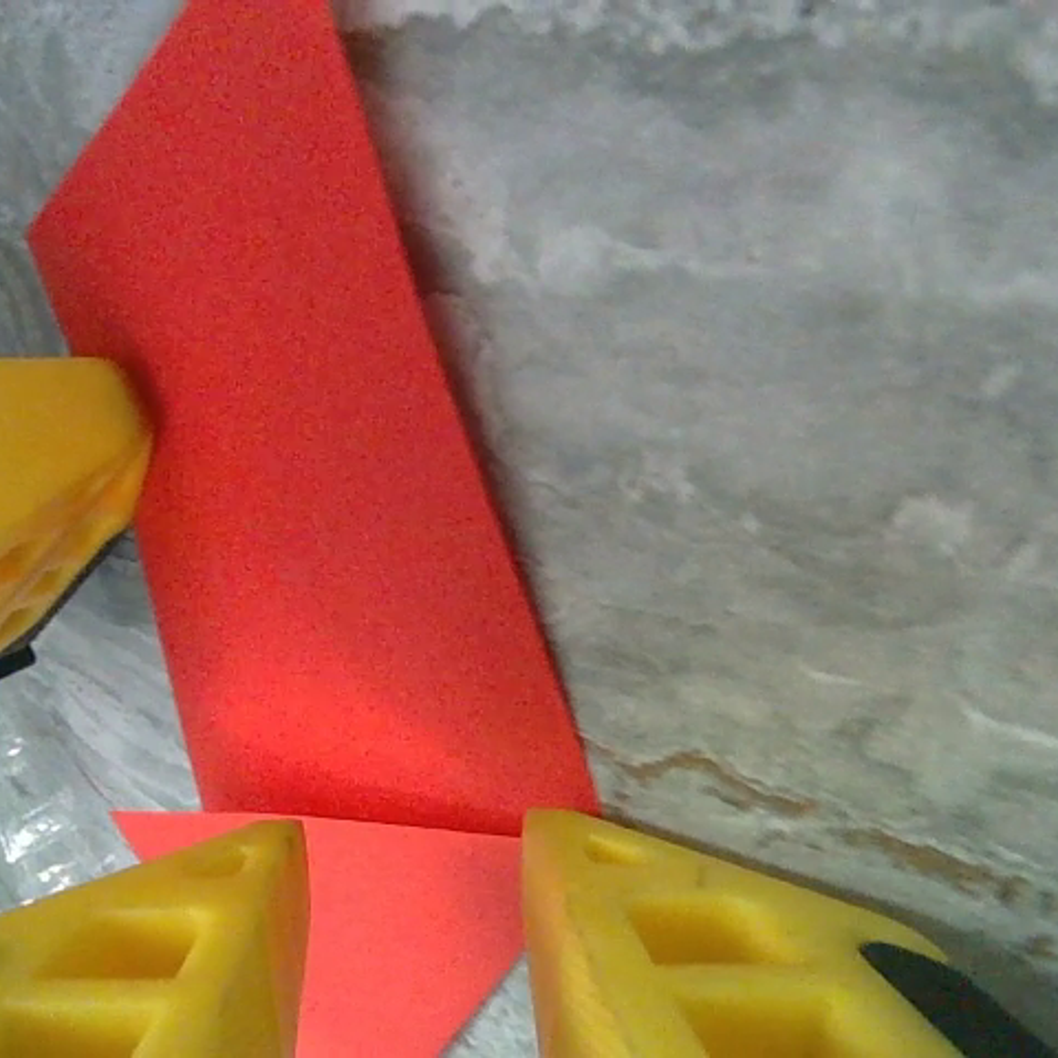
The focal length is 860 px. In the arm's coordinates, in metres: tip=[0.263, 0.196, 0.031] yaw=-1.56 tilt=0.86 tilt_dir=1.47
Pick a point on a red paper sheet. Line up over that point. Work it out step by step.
Red paper sheet: at (362, 671)
Spot straight below the gripper: (511, 796)
Gap right in the image: about -0.027 m
Gap up in the image: about 0.006 m
Image right, in the arm's axes = (cos(yaw), sin(yaw)) = (cos(-1.56), sin(-1.56)) = (0.011, -1.000)
Image up, in the arm's axes = (-sin(yaw), cos(yaw)) = (1.000, 0.011)
Move = gap right * image right + gap up * image up = -0.027 * (0.011, -1.000) + 0.006 * (1.000, 0.011) = (0.006, 0.027) m
Target = tip + move = (0.263, 0.196) + (0.006, 0.027) = (0.269, 0.223) m
Distance to move = sqrt(0.006^2 + 0.027^2) = 0.028 m
Already lined up (within 0.02 m)? 0.028 >= 0.02, so no
